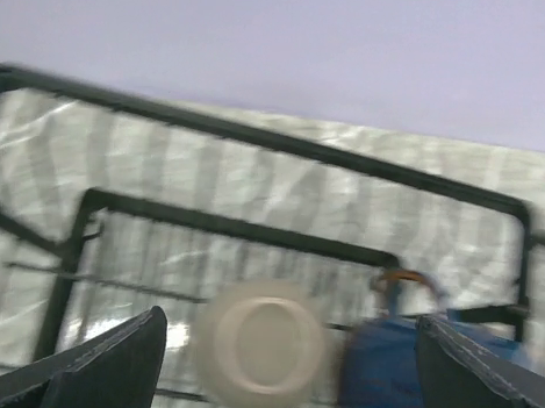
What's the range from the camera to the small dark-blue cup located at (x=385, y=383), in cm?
Around 20cm
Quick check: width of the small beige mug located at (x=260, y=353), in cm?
Around 6cm
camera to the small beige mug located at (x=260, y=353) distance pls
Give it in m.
Around 0.18m
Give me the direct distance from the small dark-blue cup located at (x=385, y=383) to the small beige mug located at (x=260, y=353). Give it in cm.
Around 6cm
